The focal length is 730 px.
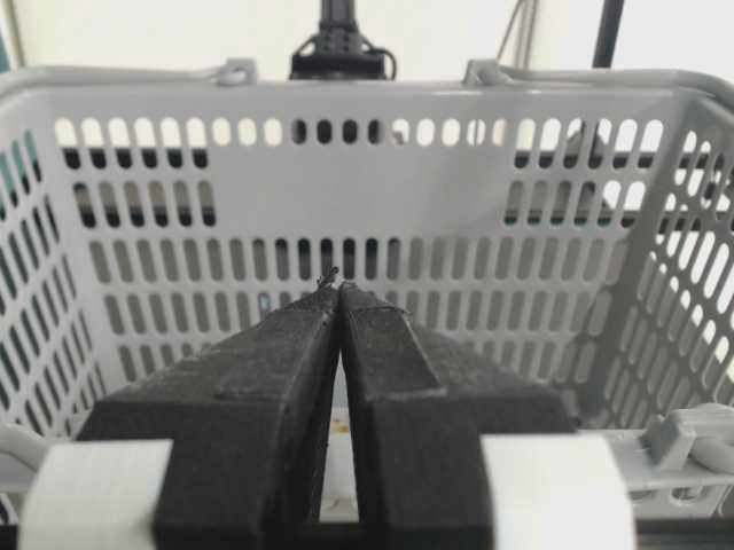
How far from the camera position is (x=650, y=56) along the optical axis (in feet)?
3.916

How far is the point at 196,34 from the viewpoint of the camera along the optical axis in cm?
109.6

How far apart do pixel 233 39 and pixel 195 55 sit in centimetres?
6.5

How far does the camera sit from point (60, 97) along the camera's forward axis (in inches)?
14.61

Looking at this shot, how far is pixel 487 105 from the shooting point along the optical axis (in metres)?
0.388

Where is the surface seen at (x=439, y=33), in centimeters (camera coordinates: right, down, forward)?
(12.9, -35.5, 109.4)

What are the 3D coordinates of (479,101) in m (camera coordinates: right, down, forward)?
(0.067, -0.089, 0.384)

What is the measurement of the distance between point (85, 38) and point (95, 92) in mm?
826

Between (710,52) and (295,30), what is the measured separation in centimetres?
67.9

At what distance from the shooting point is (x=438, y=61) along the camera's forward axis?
3.658 ft

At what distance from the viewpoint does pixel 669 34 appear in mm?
1175

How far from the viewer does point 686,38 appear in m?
1.177

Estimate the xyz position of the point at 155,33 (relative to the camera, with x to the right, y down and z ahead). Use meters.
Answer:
(-0.298, -0.357, 1.097)

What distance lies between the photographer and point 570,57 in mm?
1151

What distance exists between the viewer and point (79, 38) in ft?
3.616
